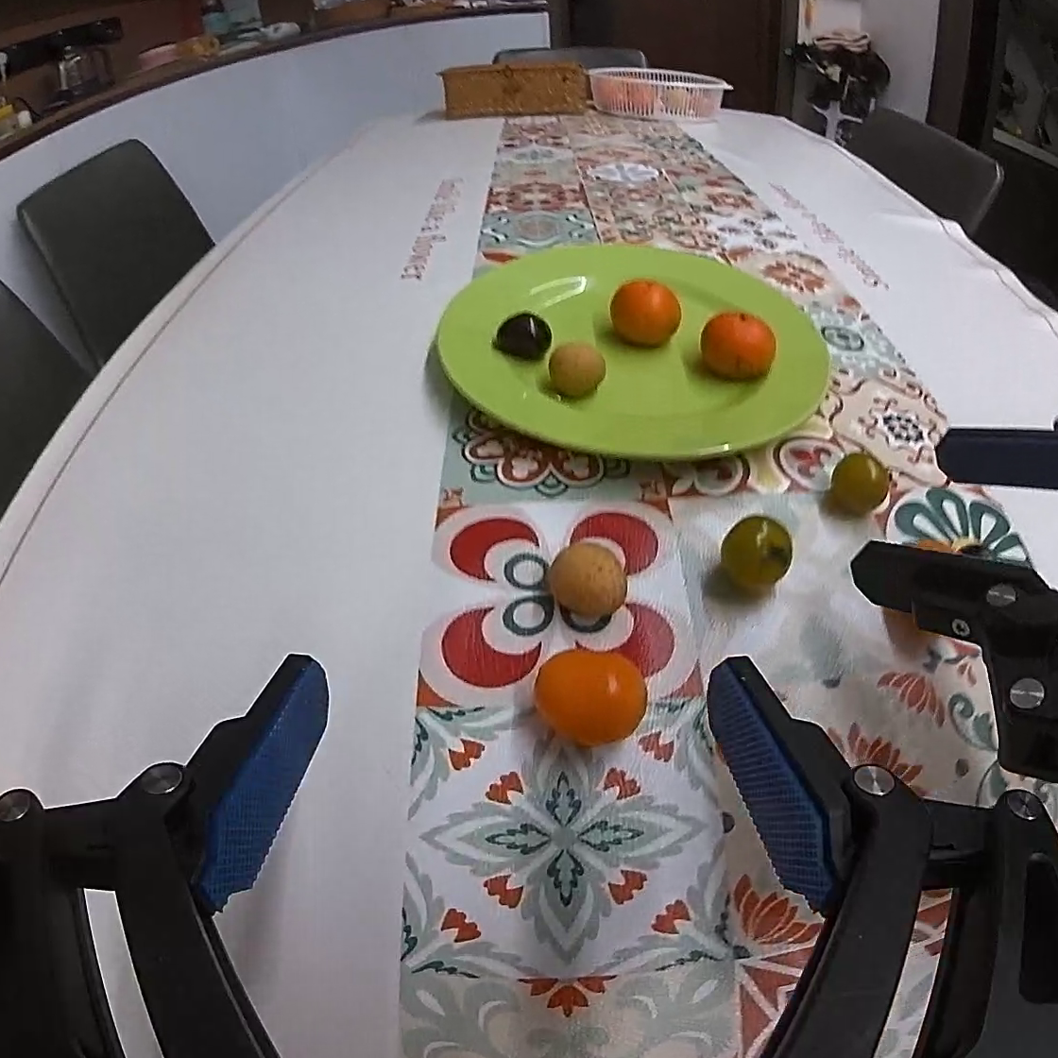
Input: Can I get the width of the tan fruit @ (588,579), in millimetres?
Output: About 28 millimetres, judging by the image.
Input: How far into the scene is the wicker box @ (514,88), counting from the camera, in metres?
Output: Estimated at 0.822 metres.
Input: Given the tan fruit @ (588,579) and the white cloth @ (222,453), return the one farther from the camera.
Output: Looks like the white cloth.
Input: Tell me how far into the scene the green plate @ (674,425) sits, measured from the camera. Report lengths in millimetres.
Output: The camera is 254 millimetres from the green plate @ (674,425).
